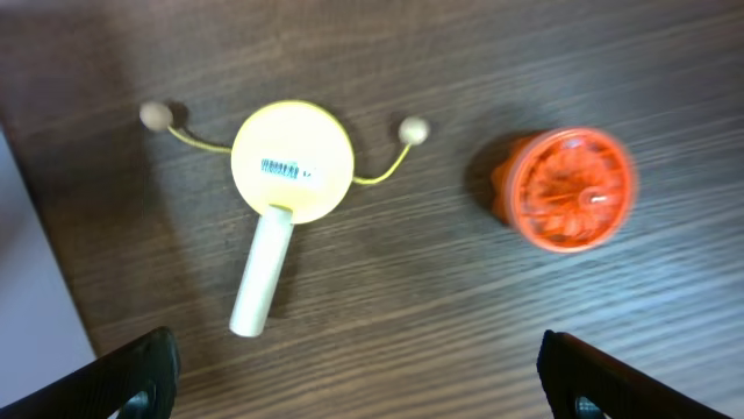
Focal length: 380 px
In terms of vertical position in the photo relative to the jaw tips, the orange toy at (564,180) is further up.
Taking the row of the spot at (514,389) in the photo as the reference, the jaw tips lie above it.
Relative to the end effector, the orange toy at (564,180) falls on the right.
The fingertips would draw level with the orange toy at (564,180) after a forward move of 2.7in.
